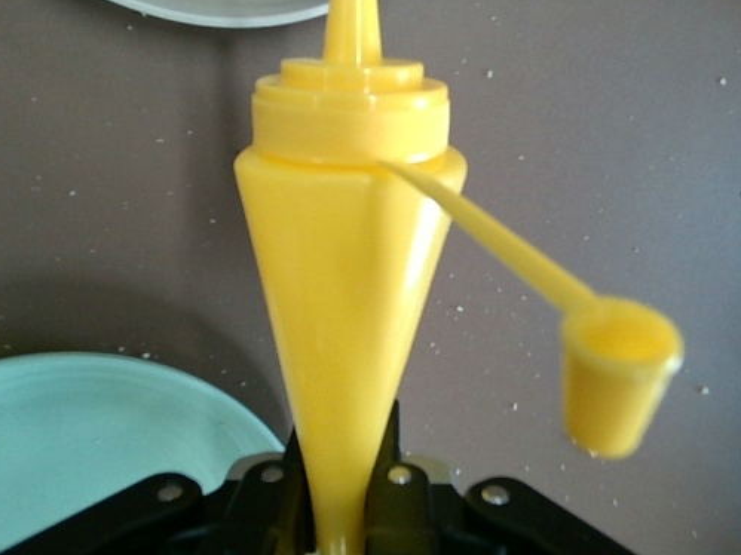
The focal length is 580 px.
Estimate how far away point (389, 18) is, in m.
0.236
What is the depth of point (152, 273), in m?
0.236
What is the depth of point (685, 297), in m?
0.317
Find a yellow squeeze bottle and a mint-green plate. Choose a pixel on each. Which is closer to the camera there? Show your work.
Yellow squeeze bottle: pixel (346, 238), depth ~ 9.6 cm
Mint-green plate: pixel (23, 438), depth ~ 23.3 cm
Depths: 9.6 < 23.3
Closer: yellow squeeze bottle
